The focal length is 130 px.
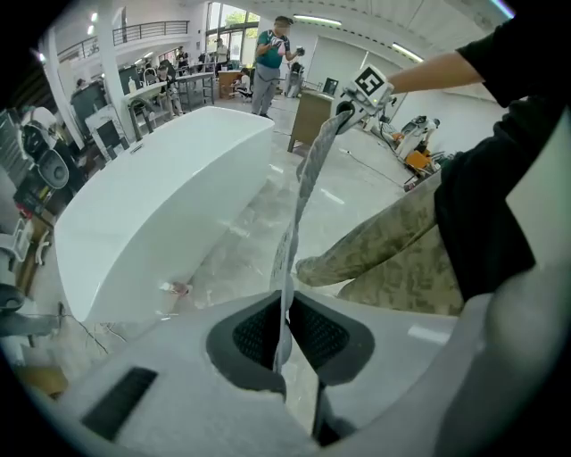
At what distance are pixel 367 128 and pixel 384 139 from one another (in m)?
0.748

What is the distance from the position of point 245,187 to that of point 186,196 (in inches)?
20.78

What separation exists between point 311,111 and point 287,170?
722mm

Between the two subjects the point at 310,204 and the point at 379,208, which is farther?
the point at 379,208

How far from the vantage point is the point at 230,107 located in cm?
239.5

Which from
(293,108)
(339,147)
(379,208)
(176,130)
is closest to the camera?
(176,130)

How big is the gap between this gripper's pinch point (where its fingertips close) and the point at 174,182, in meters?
0.581

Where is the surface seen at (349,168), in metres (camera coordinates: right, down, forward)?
(0.972, -0.878, 1.866)

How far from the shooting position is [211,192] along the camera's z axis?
0.613 m

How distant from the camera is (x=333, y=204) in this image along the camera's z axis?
136.4cm

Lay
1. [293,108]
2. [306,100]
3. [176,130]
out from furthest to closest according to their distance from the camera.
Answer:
[293,108] → [306,100] → [176,130]

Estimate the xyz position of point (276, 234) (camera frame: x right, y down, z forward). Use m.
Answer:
(-0.077, 0.070, 1.052)

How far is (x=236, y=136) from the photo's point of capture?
0.662m

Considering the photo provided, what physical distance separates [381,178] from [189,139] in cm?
267.4

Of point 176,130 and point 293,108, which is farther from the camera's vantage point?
point 293,108

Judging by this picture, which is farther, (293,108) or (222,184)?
(293,108)

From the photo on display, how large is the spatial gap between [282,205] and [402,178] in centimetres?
299.8

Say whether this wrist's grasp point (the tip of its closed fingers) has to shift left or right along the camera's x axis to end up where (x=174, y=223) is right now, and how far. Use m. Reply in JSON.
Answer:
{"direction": "left", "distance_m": 0.469}

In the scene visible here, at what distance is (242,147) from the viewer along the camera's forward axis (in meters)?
0.662

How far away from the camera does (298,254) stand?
1006 mm

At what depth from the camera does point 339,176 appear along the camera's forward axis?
1.678 meters

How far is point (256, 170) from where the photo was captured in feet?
3.190

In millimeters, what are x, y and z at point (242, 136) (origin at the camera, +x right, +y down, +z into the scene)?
(-250, -512, 670)

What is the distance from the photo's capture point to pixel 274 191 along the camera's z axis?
127.8 centimetres

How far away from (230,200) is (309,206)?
0.730m

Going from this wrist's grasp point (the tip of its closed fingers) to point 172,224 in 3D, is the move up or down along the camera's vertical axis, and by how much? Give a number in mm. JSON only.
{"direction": "up", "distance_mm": 57}

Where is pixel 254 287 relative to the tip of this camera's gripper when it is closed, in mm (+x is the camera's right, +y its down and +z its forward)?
(-212, 357, 713)
